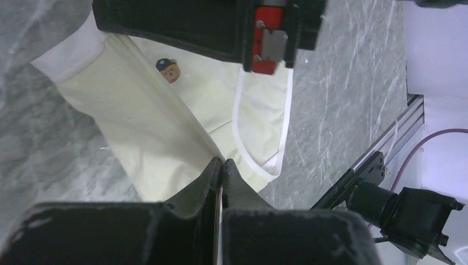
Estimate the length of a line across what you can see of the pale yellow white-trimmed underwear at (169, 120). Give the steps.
Actual span ≈ 24.1 cm
Edges: (58, 90), (283, 152)
Span in pixels = √((283 − 58)² + (152 − 90)²) = 233 px
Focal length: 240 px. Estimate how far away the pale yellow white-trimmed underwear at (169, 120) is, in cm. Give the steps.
Distance = focal length × actual span / span in pixels = 240 × 24.1 / 233 = 24.8 cm
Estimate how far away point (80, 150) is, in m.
0.18
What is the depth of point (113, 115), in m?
0.18
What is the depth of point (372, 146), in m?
0.44
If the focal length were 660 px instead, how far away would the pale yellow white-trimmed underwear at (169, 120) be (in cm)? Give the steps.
Distance = focal length × actual span / span in pixels = 660 × 24.1 / 233 = 68.3 cm
